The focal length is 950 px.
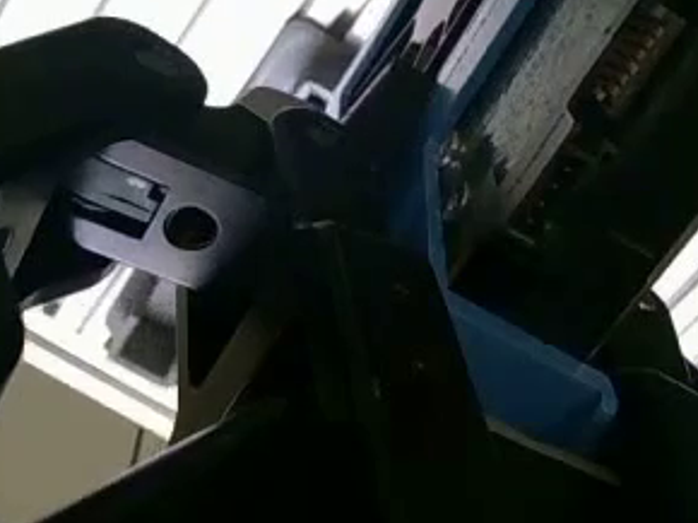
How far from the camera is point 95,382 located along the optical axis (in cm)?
58.5

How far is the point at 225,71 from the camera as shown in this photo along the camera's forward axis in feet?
1.564

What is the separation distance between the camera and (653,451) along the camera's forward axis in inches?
3.68

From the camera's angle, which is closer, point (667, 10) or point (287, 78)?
point (667, 10)

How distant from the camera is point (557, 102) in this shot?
0.111 metres

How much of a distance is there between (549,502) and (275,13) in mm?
401

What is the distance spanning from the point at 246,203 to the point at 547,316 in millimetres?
39

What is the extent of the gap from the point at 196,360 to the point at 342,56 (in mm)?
374

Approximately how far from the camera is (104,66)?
3.98 inches

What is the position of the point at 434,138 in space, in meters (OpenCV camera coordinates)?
(0.012, -0.017, 0.128)

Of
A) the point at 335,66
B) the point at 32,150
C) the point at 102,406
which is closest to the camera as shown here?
the point at 32,150

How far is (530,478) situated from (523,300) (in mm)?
29

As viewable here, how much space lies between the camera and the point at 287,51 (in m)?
0.467

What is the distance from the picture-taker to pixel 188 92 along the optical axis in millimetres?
105

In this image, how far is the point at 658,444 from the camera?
0.093 metres

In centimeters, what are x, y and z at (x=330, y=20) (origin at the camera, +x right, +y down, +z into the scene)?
(-0.8, -11.8, 45.9)

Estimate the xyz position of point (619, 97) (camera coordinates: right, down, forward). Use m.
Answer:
(0.032, -0.019, 0.107)

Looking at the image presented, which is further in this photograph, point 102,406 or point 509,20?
point 102,406

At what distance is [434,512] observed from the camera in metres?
0.068

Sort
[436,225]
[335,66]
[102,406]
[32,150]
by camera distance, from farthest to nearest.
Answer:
[102,406] > [335,66] > [436,225] > [32,150]

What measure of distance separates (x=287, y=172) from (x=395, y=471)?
4.4 cm

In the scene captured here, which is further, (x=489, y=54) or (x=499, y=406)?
(x=489, y=54)
